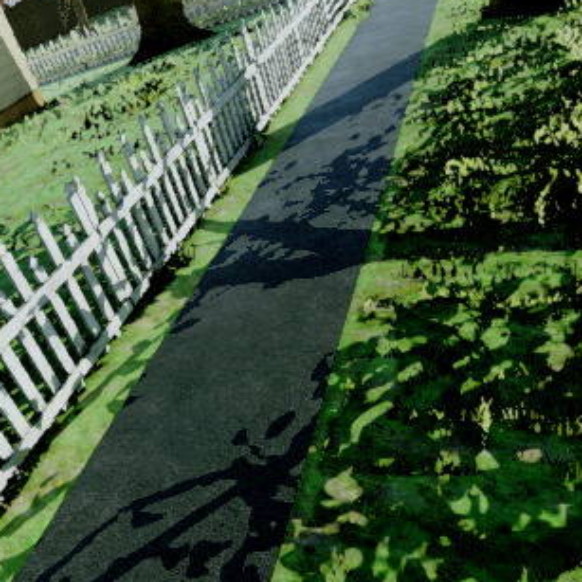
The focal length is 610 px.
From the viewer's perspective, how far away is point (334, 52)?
389 inches

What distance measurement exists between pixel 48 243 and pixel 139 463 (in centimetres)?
152

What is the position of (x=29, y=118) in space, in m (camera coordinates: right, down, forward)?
(-5.92, -3.85, 13.18)

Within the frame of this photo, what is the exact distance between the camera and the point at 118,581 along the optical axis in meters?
2.49

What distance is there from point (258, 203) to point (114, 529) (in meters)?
3.54

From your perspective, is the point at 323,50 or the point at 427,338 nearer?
the point at 427,338

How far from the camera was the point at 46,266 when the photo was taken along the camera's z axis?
5603mm

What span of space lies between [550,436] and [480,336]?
0.75 metres

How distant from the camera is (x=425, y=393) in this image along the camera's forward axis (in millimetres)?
3104

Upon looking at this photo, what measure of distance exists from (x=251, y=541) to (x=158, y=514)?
52 cm

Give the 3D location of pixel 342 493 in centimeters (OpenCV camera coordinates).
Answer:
(21, 90, 267)

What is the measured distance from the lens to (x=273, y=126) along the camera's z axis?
754 centimetres

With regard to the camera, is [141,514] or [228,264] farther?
[228,264]

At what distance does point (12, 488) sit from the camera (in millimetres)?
3085

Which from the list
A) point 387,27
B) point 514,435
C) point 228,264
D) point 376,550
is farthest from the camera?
point 387,27

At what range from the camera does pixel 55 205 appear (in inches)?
276

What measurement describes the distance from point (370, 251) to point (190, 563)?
2.58 metres

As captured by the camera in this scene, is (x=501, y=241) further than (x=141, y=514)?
Yes

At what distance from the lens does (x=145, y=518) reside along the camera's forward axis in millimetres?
2762

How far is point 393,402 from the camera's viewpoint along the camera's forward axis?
9.84 ft

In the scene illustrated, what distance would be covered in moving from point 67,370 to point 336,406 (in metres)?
1.75

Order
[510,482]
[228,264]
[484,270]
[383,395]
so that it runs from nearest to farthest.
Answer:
[510,482], [383,395], [484,270], [228,264]

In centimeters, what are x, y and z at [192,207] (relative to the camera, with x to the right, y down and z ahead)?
(-101, -80, 599)
